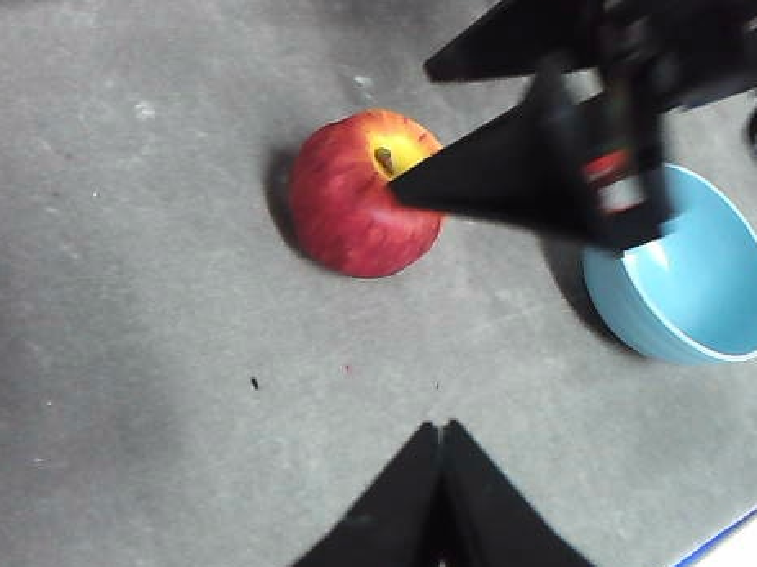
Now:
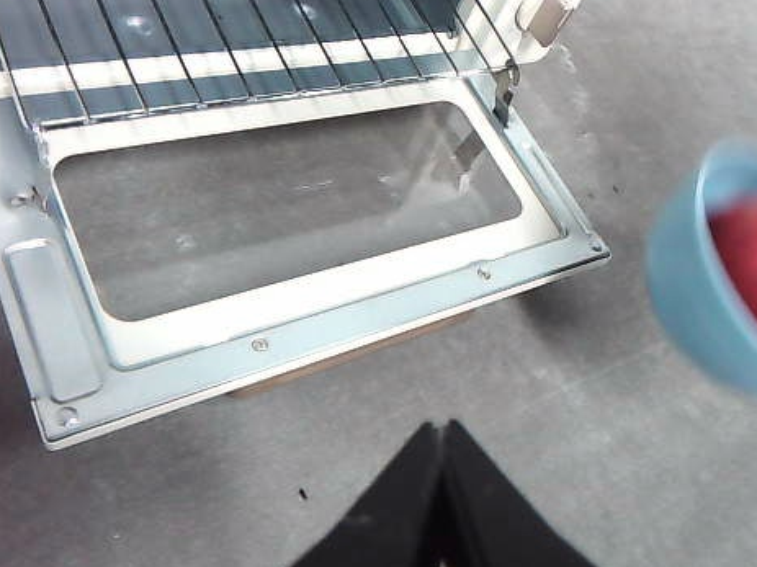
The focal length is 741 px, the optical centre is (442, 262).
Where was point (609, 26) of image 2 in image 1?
out of view
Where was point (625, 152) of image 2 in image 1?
hidden
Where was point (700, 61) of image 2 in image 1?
hidden
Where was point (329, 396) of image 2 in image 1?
[289, 288]
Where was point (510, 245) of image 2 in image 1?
hidden
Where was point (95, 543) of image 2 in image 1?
[25, 408]
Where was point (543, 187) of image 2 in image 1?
hidden
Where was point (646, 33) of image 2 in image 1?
out of view
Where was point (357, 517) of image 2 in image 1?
on the gripper
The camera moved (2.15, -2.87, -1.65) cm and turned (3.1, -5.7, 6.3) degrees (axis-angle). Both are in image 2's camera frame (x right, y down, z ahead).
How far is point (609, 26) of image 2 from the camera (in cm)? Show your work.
In image 1: out of view, so can't triangulate
Depth ≈ 63.6 cm
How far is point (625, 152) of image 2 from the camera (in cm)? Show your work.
In image 1: hidden, so can't triangulate
Depth ≈ 55.3 cm
